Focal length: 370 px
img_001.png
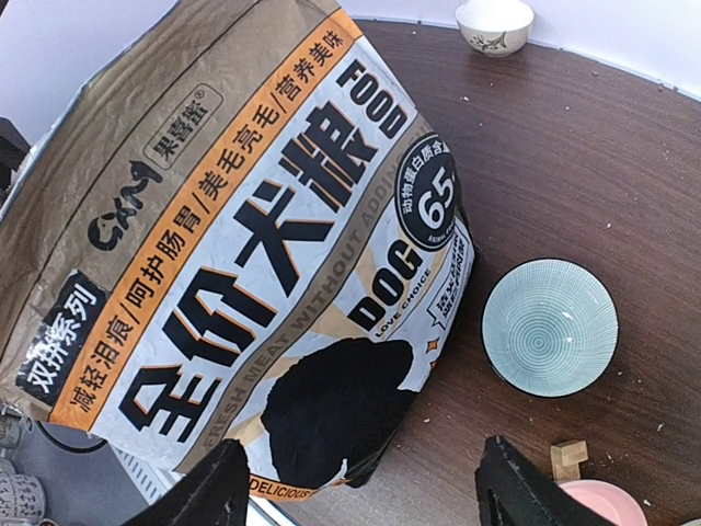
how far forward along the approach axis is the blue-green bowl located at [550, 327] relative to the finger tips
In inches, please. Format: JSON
{"value_in": 6.8}
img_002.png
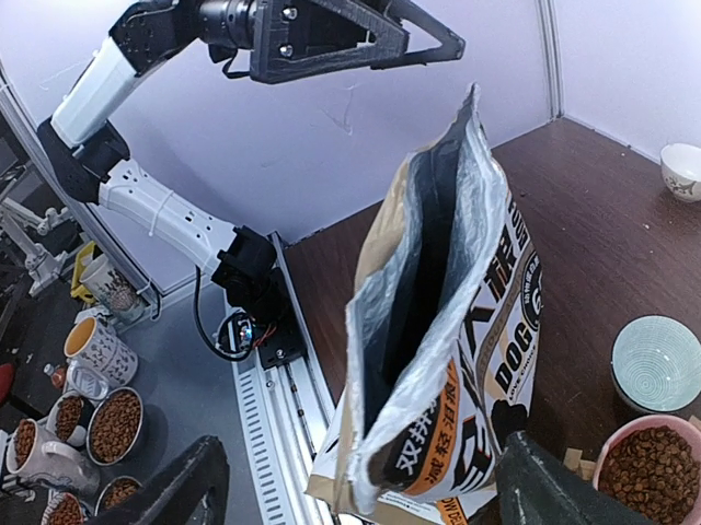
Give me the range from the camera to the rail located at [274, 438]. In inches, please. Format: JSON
{"value_in": 16.4}
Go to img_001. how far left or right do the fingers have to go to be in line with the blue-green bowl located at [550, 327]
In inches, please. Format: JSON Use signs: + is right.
{"right_in": 6.3}
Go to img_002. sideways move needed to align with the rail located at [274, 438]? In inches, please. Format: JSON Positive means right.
{"right_in": -4.1}
